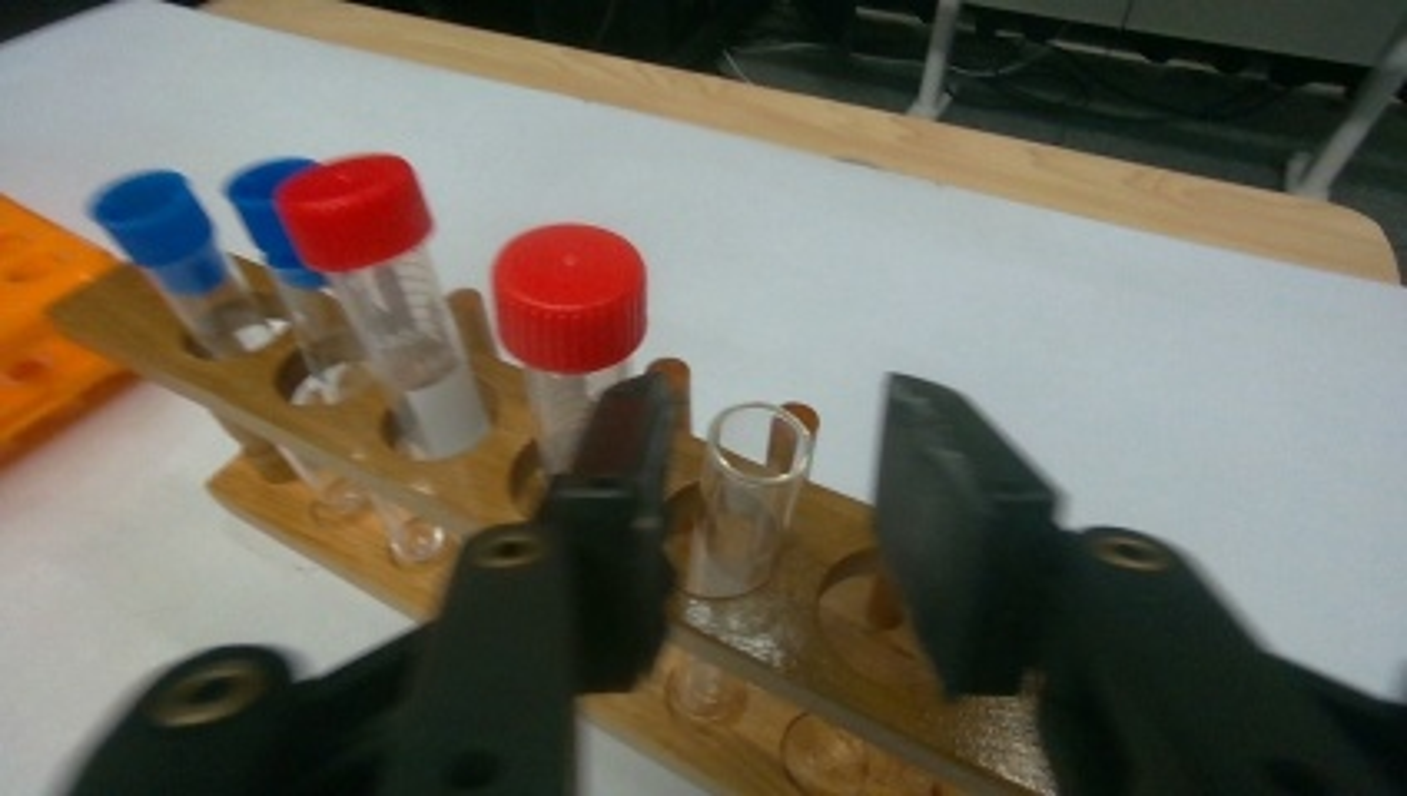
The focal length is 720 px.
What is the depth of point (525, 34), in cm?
150.6
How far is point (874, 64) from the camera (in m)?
1.855
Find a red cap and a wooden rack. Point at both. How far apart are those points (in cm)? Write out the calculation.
Red cap: at (569, 270), depth ≈ 9.5 cm
Wooden rack: at (788, 638), depth ≈ 11.1 cm
Difference across the image ≈ 6.2 cm
Depth difference = 11.1 - 9.5 = 1.6 cm
Total distance = √(difference across the image² + depth difference²) = √(6.2² + 1.6²) = 6.4 cm
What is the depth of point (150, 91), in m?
0.430
